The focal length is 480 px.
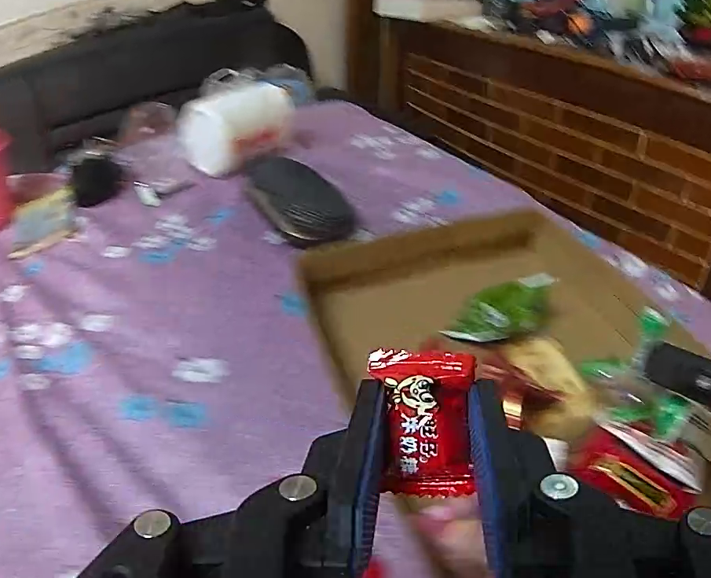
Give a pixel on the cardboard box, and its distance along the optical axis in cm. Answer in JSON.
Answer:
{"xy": [424, 246], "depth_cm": 35.5}

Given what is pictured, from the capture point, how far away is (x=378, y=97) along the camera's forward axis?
1581 mm

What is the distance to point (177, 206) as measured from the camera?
46.9 centimetres

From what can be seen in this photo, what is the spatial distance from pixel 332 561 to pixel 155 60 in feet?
5.055

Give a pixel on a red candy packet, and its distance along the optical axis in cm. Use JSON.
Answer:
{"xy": [426, 421], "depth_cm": 11.2}

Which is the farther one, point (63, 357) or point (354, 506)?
point (63, 357)

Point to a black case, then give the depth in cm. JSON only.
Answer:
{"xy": [302, 207], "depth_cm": 39.2}

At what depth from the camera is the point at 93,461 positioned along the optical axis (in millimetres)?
234

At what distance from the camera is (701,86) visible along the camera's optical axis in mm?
651

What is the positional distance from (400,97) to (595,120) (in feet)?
2.372

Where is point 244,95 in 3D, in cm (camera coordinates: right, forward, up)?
(-12.9, 50.2, 21.3)

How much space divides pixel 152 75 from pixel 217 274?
121.9cm

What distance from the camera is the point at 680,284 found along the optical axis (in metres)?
0.325

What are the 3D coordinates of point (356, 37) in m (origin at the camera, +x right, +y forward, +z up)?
(-0.021, 1.537, 0.878)

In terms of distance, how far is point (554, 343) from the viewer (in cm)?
30.0

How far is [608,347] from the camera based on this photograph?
294mm

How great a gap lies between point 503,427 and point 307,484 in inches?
1.68

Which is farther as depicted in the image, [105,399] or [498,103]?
[498,103]

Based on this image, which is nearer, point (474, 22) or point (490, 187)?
point (490, 187)

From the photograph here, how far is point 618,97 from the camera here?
0.779 m

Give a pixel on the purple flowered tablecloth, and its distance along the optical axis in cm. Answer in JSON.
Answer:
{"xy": [39, 368], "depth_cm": 28.4}

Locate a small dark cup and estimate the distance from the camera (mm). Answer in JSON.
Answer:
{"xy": [96, 181], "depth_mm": 476}
